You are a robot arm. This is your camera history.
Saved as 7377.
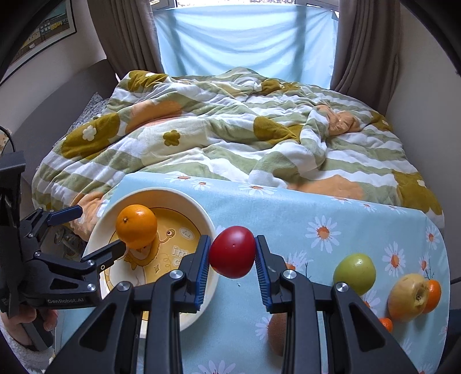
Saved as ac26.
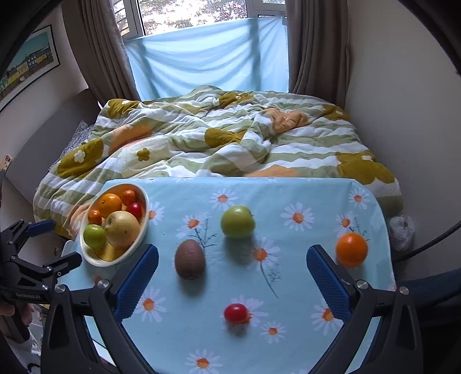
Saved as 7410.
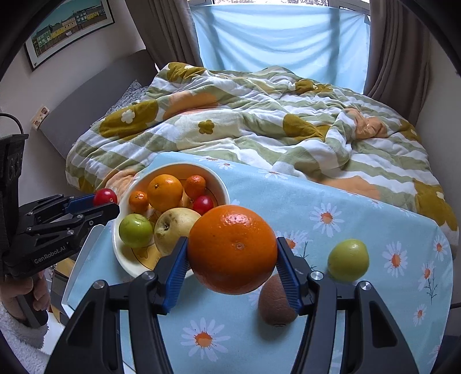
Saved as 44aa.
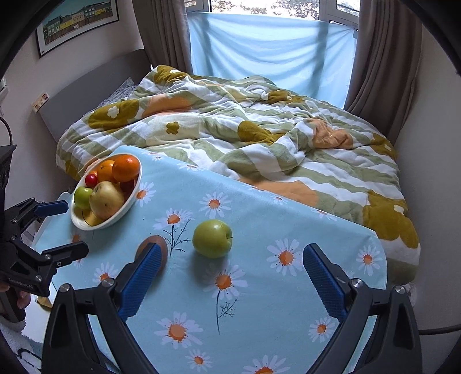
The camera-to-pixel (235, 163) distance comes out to 51 cm.
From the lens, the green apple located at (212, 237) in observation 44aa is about 22 cm away.
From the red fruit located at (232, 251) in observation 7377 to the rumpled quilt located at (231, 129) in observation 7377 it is 57 cm.
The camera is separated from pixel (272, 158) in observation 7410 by 54 cm.
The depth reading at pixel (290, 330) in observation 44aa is 18 cm.
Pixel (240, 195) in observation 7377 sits 26 cm from the camera.
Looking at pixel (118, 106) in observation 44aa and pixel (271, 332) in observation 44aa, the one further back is pixel (118, 106) in observation 44aa.
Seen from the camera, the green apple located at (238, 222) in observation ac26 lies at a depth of 26 cm.
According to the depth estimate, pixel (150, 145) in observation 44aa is 72 cm from the camera.
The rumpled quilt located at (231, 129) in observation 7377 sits 60 cm from the camera.
